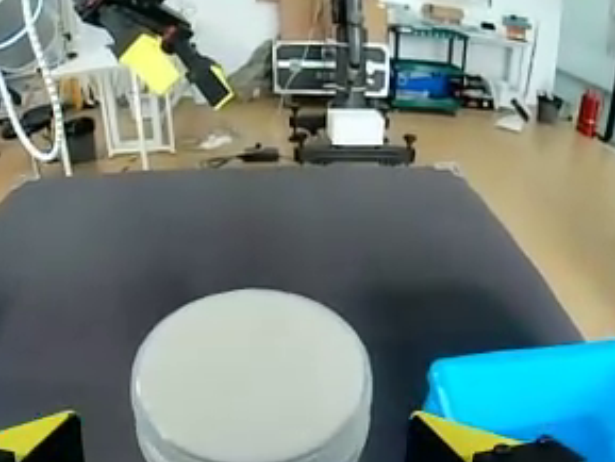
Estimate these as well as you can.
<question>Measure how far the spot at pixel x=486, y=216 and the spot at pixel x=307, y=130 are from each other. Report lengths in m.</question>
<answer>2.45</answer>
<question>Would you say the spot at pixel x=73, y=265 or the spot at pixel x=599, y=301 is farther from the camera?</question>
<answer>spot at pixel x=599, y=301</answer>
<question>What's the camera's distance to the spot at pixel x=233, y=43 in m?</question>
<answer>3.97</answer>
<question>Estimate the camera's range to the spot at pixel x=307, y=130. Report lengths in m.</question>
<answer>2.90</answer>
